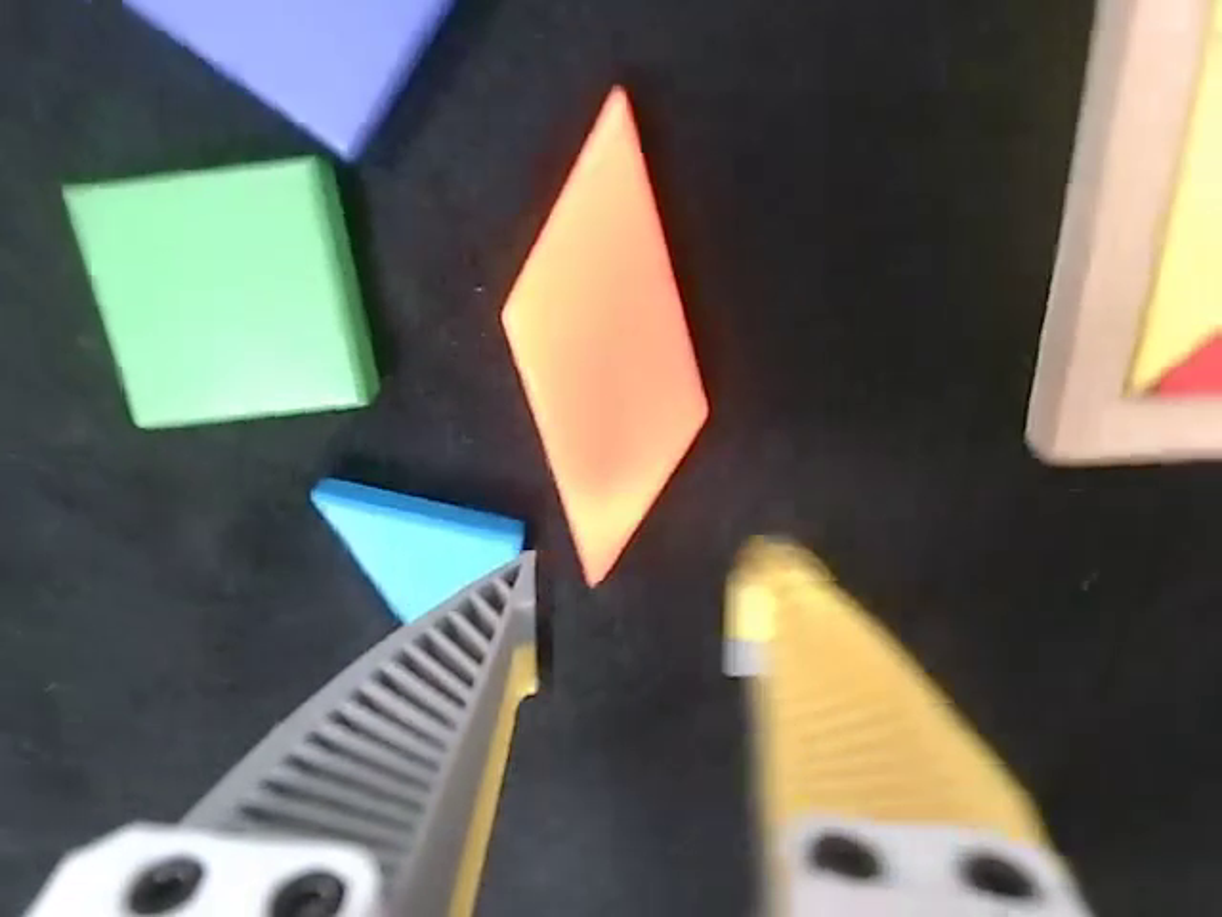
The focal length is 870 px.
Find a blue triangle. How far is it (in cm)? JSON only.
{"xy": [411, 541], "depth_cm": 13.8}
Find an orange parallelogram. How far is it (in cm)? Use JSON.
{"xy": [608, 335], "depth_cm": 12.5}
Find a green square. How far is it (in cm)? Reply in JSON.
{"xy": [226, 287], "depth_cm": 11.9}
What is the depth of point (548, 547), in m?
0.147
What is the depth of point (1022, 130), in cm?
12.1
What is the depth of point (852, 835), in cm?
7.4
